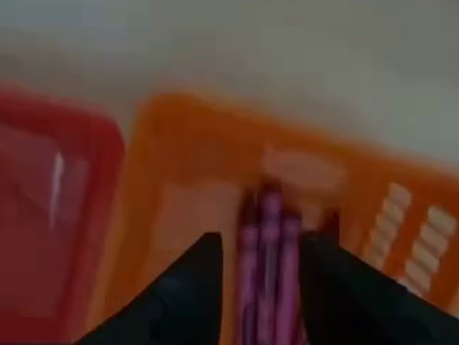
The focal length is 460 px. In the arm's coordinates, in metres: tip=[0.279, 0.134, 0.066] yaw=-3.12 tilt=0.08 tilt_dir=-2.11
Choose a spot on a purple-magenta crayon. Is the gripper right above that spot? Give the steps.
Purple-magenta crayon: pixel (249, 229)
Going straight down, the gripper lands at: (240, 162)
Offset right in the image ≈ 0.003 m
Offset up in the image ≈ -0.027 m
Image right, in the arm's axes = (cos(yaw), sin(yaw)) = (cos(-3.12), sin(-3.12)) = (-1.000, -0.022)
Image up, in the arm's axes = (-sin(yaw), cos(yaw)) = (0.022, -1.000)
Move = offset right * image right + offset up * image up = 0.003 * (-1.000, -0.022) + (-0.027) * (0.022, -1.000) = (-0.004, 0.027) m
New position = tip + move = (0.279, 0.134) + (-0.004, 0.027) = (0.275, 0.161) m
Length of the move = sqrt((-0.004)^2 + 0.027^2) = 0.027 m
Lined up (within 0.02 m)? 0.027 >= 0.02, so no
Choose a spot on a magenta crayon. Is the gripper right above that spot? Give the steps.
Magenta crayon: pixel (289, 257)
Going straight down, the gripper lands at: (240, 162)
Offset right in the image ≈ 0.020 m
Offset up in the image ≈ -0.038 m
Image right, in the arm's axes = (cos(yaw), sin(yaw)) = (cos(-3.12), sin(-3.12)) = (-1.000, -0.022)
Image up, in the arm's axes = (-sin(yaw), cos(yaw)) = (0.022, -1.000)
Move = offset right * image right + offset up * image up = 0.020 * (-1.000, -0.022) + (-0.038) * (0.022, -1.000) = (-0.021, 0.038) m
New position = tip + move = (0.279, 0.134) + (-0.021, 0.038) = (0.258, 0.172) m
Length of the move = sqrt((-0.021)^2 + 0.038^2) = 0.043 m
Lined up (within 0.02 m)? 0.043 >= 0.02, so no
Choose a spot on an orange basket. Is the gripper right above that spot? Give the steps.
Orange basket: pixel (422, 217)
Going straight down, the gripper lands at: (240, 162)
Offset right in the image ≈ 0.063 m
Offset up in the image ≈ -0.014 m
Image right, in the arm's axes = (cos(yaw), sin(yaw)) = (cos(-3.12), sin(-3.12)) = (-1.000, -0.022)
Image up, in the arm's axes = (-sin(yaw), cos(yaw)) = (0.022, -1.000)
Move = offset right * image right + offset up * image up = 0.063 * (-1.000, -0.022) + (-0.014) * (0.022, -1.000) = (-0.063, 0.013) m
New position = tip + move = (0.279, 0.134) + (-0.063, 0.013) = (0.216, 0.147) m
Length of the move = sqrt((-0.063)^2 + 0.013^2) = 0.064 m
Lined up (within 0.02 m)? 0.064 >= 0.02, so no
